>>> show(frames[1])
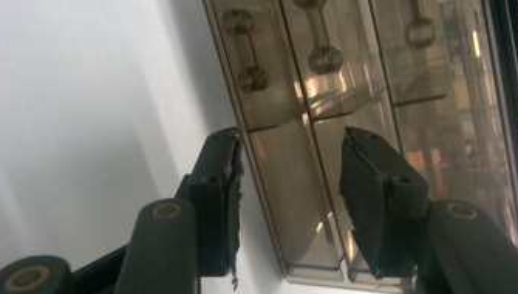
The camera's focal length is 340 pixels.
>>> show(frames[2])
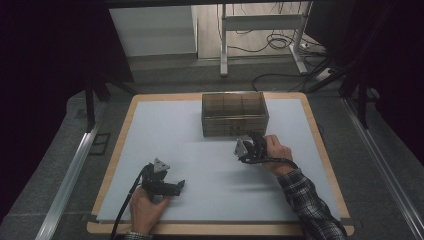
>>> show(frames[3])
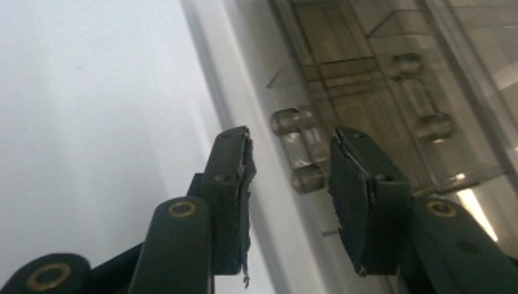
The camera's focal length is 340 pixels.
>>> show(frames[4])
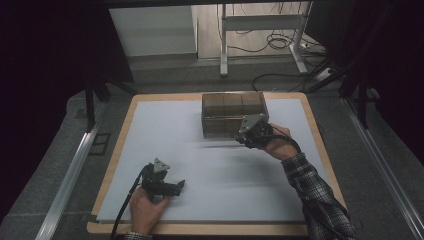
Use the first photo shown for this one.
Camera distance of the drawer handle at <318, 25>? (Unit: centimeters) 12.8 cm
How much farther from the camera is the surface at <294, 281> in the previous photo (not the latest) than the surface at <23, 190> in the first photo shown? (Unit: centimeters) 8.5 cm
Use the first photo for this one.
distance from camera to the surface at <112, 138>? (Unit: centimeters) 11.3 cm
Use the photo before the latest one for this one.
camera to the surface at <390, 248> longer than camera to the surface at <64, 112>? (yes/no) no
